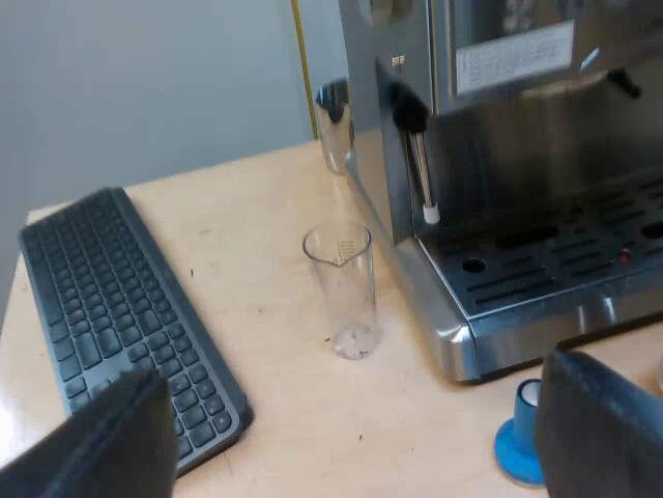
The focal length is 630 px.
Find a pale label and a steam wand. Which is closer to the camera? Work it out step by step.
Pale label: pixel (512, 52), depth ~ 34.8 cm
Steam wand: pixel (423, 176), depth ~ 50.5 cm
Compare the depths: 34.8 < 50.5
Closer to the camera: pale label
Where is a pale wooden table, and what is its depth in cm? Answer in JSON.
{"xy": [259, 197], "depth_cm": 74.5}
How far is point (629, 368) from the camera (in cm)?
48.3
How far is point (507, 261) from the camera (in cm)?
51.0
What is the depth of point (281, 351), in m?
0.549
